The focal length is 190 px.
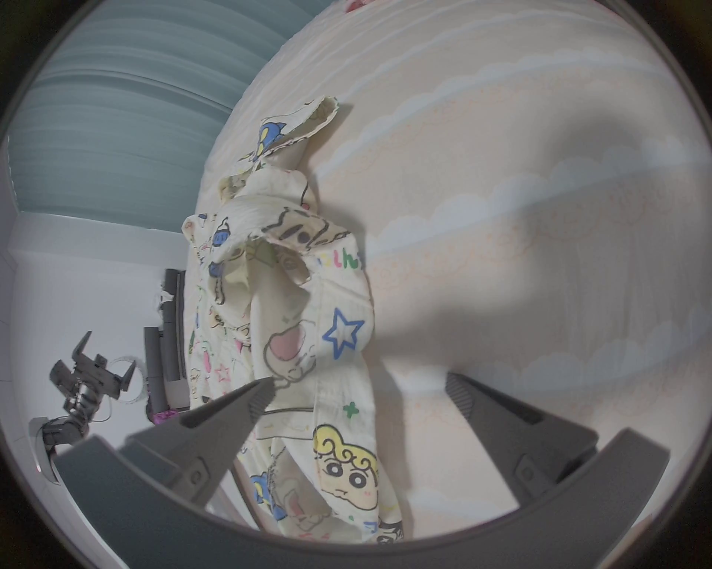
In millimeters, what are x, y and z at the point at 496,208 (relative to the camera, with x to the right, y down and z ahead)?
(60, -32, 67)

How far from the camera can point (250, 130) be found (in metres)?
0.312

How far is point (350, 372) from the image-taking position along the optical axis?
0.094 meters

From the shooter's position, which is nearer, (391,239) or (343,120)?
(391,239)

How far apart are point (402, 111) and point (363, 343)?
0.477 feet

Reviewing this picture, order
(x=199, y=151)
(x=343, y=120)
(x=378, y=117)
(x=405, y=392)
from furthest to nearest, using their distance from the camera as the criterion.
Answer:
(x=199, y=151), (x=343, y=120), (x=378, y=117), (x=405, y=392)

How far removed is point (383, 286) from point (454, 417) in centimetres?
7.2

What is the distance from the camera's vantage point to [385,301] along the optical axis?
97 millimetres

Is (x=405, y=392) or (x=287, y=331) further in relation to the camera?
(x=287, y=331)

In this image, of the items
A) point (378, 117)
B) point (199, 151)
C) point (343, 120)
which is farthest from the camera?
point (199, 151)

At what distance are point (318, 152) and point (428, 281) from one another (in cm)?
14.3

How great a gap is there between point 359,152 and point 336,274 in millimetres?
85

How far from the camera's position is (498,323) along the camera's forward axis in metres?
0.065

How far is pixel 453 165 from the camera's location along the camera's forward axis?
0.078m

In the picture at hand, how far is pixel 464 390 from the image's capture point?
0.207 ft

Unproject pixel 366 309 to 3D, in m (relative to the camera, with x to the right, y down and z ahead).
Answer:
(0.006, 0.013, 0.102)

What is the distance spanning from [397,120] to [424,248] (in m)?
0.088

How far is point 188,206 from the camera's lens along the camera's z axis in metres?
1.494

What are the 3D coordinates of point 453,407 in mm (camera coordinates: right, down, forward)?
(44, 55, 71)

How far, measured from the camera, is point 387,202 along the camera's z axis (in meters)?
0.100

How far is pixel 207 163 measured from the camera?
2.826ft

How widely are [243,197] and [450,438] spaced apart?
0.177m

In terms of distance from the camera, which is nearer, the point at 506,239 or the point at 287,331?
the point at 506,239
